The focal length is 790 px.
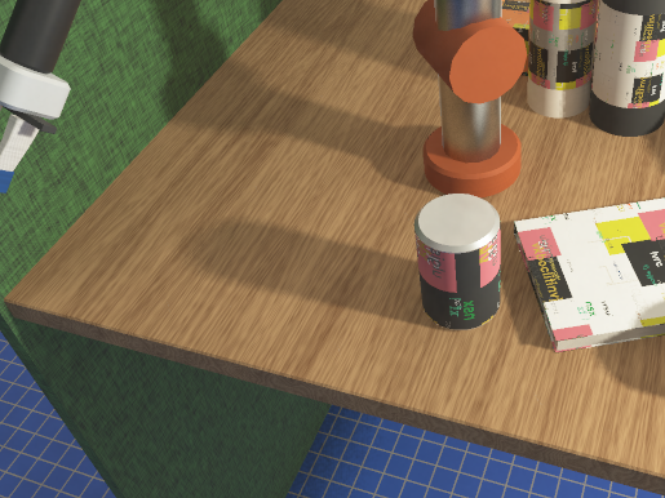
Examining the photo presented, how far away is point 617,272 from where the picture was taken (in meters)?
0.720

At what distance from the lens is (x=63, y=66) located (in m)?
0.855

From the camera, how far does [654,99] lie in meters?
0.849

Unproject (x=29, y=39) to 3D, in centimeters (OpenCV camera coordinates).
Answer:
(-24.5, -17.1, 66.0)

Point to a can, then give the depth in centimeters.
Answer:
(459, 261), 65.4 centimeters

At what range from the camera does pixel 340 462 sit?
65.91 inches

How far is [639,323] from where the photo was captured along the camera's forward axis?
0.675 m

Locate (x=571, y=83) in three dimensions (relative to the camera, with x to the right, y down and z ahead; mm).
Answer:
(277, -193, 892)

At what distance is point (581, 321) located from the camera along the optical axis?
0.686 metres

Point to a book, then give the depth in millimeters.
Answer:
(647, 266), 719 millimeters

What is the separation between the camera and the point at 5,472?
1792 mm

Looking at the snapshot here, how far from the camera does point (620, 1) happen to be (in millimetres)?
780

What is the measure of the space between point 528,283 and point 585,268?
0.056 metres
